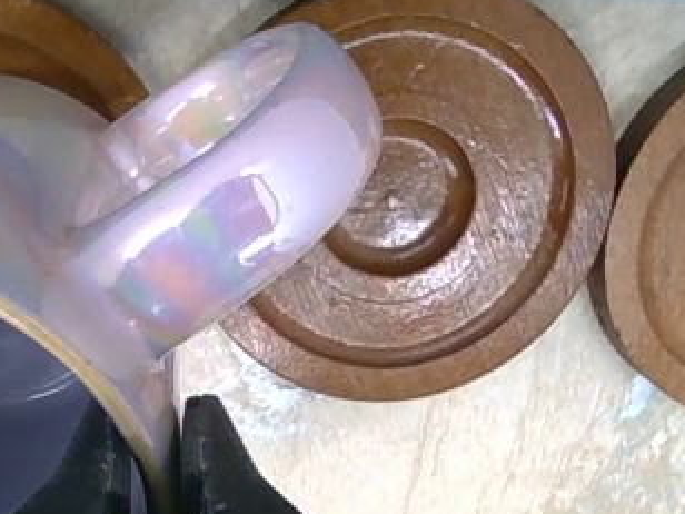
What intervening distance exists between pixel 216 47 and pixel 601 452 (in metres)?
0.164

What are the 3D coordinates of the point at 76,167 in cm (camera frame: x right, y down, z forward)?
(-4.3, -1.4, 15.2)

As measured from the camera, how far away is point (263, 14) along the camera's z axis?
0.235m

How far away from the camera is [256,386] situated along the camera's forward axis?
26.6cm

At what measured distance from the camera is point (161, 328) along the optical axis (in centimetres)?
13.1

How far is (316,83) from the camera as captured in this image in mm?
143

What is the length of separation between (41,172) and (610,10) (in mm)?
166

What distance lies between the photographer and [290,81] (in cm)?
14.4

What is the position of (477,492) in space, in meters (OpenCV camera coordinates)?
(0.038, 0.070, 0.293)

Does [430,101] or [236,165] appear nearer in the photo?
[236,165]

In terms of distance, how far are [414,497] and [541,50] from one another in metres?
0.130

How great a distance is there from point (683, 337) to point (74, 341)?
0.213m

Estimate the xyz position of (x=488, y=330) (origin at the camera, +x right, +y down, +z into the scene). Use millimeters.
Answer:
(37, 20, 266)

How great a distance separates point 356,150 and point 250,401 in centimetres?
13.8

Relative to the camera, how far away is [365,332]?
25.8 cm

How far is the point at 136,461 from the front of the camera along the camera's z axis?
11.1cm

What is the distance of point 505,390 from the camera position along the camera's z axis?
285 mm

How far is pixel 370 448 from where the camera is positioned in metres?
0.280

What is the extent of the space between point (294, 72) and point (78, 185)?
0.120 feet
